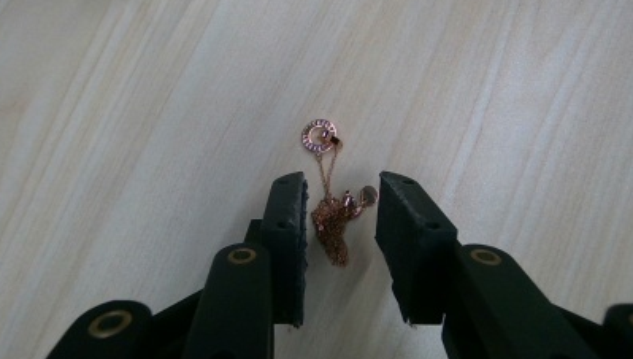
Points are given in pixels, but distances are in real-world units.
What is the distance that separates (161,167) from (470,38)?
4.89 inches

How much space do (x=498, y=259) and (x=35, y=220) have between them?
14.6 cm

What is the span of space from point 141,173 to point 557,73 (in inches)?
6.20

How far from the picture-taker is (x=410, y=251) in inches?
3.04

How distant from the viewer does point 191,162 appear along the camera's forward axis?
0.405 feet

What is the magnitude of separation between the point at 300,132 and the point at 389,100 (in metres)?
0.035

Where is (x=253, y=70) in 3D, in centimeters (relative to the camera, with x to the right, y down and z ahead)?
(-2.4, -4.0, 12.8)

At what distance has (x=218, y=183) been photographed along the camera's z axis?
12.3 centimetres

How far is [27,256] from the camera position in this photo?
0.119m

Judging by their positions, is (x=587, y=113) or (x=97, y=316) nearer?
(x=97, y=316)

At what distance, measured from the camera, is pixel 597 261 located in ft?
0.393

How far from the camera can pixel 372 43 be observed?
129 mm

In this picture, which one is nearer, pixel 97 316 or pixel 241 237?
pixel 97 316

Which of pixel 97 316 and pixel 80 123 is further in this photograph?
pixel 80 123

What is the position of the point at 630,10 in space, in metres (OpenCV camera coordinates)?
(0.119, -0.064, 0.132)

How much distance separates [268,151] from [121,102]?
0.058 meters

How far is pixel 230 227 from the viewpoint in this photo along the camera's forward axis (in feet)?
0.396

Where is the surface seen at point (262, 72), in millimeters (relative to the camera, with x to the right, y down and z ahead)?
(-20, -40, 128)

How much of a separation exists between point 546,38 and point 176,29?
0.140 metres

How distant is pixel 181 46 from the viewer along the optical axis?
129 millimetres

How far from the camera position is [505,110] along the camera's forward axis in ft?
0.415
